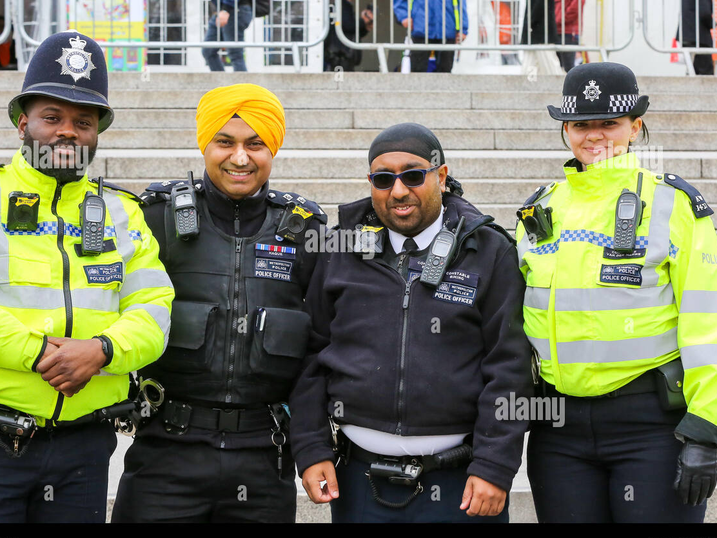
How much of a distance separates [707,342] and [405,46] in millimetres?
6453

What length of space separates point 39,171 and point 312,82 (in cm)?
541

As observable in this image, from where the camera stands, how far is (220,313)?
316 cm

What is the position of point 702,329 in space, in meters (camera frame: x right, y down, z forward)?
(1.10, 0.19, 2.91)

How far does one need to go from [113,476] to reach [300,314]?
153 centimetres

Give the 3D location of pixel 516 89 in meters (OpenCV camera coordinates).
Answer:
(1.44, -1.64, 8.32)

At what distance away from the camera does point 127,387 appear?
308 centimetres

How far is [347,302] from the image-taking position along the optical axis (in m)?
3.12

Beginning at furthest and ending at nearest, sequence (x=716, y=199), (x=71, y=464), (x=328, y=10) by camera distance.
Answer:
(x=328, y=10) → (x=716, y=199) → (x=71, y=464)

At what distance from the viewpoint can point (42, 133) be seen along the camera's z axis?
2990mm

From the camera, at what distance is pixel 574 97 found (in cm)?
317

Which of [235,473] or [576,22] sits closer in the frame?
[235,473]

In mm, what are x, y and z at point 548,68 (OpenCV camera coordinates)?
(2034, -2153, 9732)

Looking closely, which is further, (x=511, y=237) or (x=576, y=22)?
(x=576, y=22)

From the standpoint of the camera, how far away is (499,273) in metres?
3.10

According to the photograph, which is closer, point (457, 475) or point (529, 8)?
point (457, 475)

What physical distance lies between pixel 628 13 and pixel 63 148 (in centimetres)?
871

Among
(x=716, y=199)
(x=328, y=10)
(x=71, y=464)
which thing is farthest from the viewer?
(x=328, y=10)

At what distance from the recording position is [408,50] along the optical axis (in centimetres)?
933

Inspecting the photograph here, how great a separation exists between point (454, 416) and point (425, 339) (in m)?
0.27

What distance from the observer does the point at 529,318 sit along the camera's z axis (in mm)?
3098

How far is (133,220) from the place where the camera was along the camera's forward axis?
312cm

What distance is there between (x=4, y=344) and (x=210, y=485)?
0.87 metres
